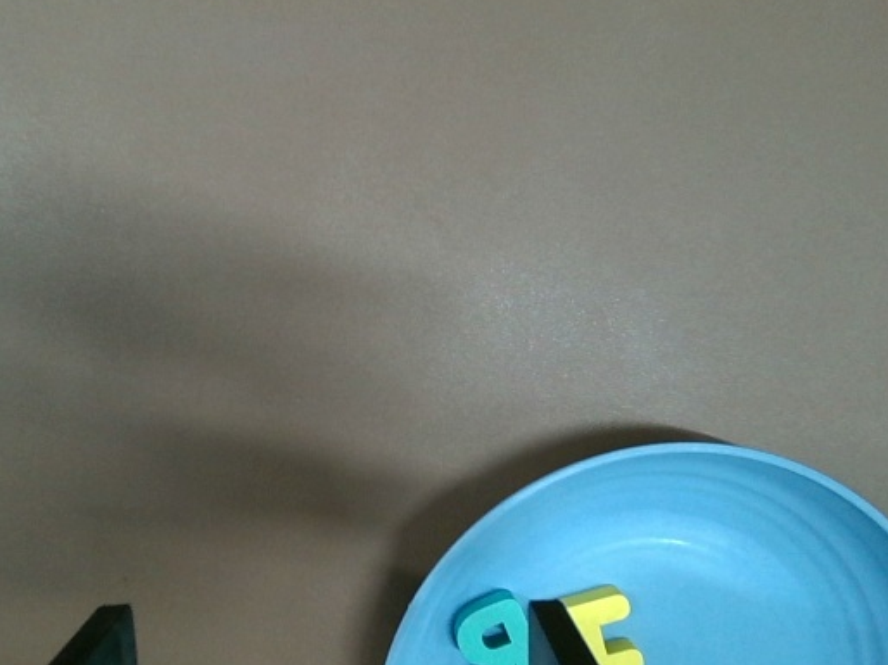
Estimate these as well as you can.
Is 70 mm more than the distance from the fingertips to the blue plate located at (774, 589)?
A) No B) Yes
=> A
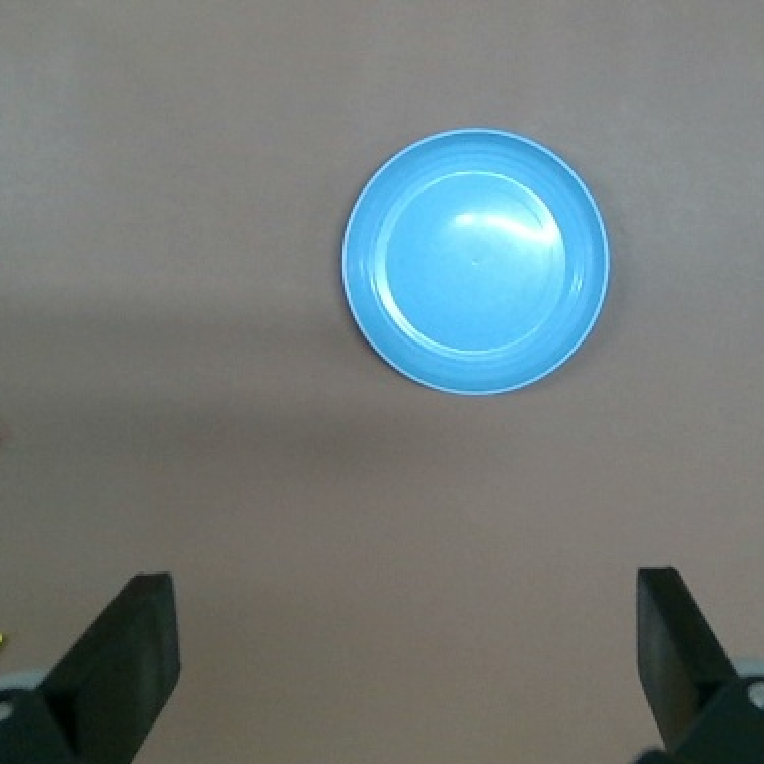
Is 760 mm more than the distance from the fingertips to the blue plate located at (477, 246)?
A) Yes B) No
=> A
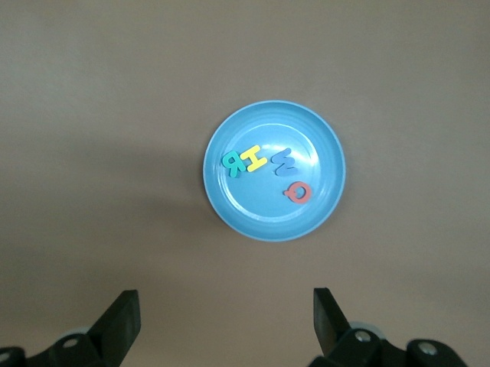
Is 100 mm more than the distance from the fingertips to the blue plate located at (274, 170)?
A) No B) Yes
=> A
